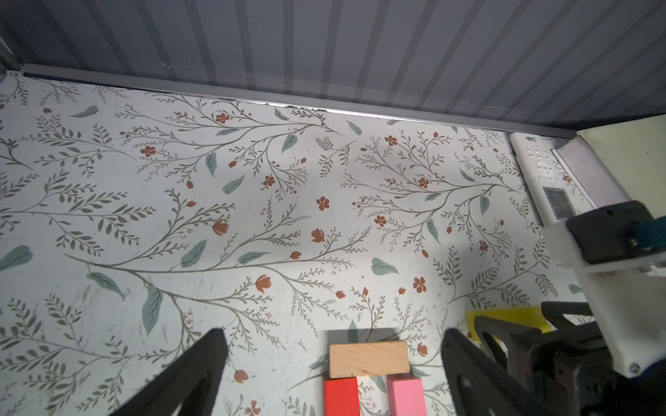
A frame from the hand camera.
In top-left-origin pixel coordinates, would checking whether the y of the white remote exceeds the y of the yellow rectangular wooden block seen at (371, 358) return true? No.
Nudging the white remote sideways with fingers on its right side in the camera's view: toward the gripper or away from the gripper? Toward the gripper.
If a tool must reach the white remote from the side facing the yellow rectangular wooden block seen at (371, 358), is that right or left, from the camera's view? Left.
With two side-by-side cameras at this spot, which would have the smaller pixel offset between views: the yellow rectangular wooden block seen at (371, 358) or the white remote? The white remote.
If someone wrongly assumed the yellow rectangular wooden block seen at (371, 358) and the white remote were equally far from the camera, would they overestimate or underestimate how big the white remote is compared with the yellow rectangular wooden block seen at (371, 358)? Underestimate.
